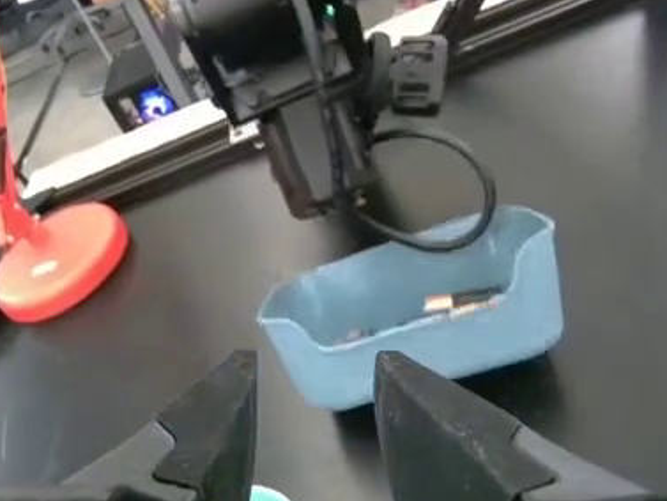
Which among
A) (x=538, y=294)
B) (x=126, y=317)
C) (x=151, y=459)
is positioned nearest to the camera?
(x=151, y=459)

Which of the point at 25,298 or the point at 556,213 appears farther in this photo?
the point at 25,298

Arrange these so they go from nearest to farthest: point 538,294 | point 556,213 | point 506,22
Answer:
point 538,294 → point 556,213 → point 506,22

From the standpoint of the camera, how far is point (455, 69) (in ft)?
1.99

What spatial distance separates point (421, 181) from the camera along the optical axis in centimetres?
49.1

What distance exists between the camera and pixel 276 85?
29.9 centimetres

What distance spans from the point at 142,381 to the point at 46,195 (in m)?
0.38

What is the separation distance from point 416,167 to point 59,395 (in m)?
0.35

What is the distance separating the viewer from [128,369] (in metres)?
0.44

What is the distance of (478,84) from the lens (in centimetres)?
57.2

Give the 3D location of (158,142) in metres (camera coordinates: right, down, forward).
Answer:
(-0.223, -0.136, 0.712)

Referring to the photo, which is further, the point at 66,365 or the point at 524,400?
the point at 66,365

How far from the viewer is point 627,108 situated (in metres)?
0.47

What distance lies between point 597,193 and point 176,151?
453 mm

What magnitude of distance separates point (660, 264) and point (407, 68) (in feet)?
0.64

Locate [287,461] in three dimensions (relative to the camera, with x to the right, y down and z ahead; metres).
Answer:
(-0.028, 0.125, 0.332)

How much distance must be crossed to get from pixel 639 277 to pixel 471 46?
0.35 meters

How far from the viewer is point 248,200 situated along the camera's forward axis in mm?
556

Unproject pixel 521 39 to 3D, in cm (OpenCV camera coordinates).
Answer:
(18.5, -21.0, 60.7)

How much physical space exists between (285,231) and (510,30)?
0.32 meters

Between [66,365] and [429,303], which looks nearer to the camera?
[429,303]

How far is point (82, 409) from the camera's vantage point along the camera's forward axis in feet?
1.37

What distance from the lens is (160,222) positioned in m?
0.58
